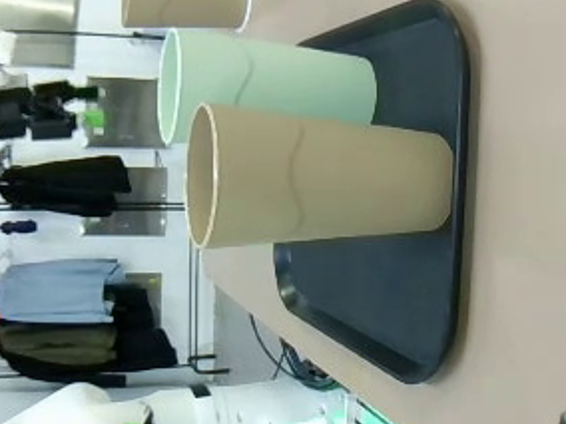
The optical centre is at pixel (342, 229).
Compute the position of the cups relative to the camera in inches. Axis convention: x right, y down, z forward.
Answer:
[-0.8, -1.4, 15.9]
